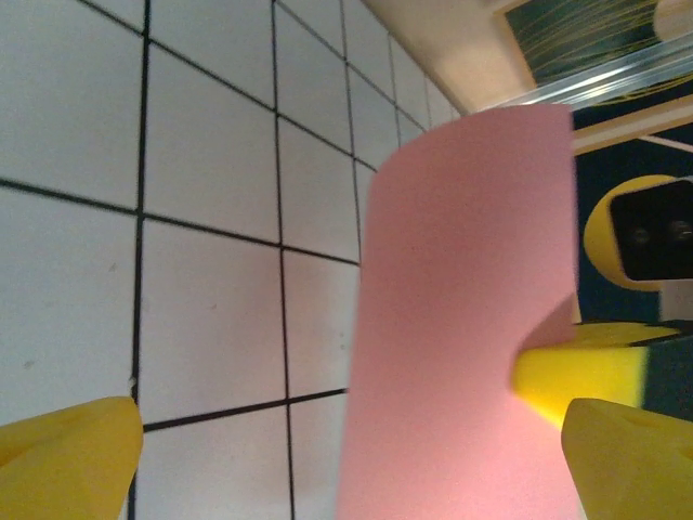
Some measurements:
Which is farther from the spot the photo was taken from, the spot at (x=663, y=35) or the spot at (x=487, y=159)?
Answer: spot at (x=663, y=35)
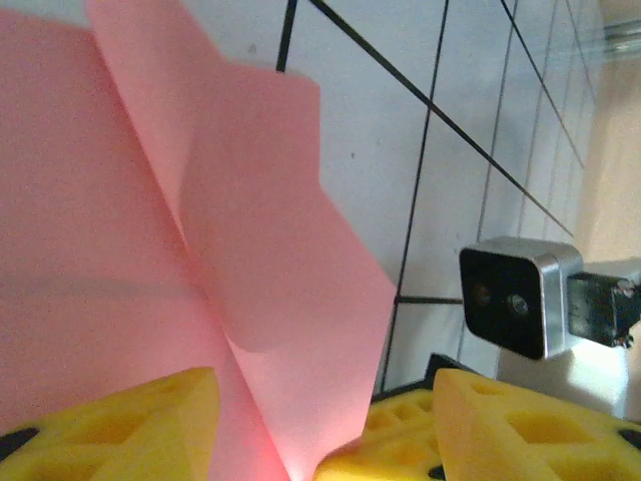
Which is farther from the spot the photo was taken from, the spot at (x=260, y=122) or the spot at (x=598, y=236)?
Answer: spot at (x=598, y=236)
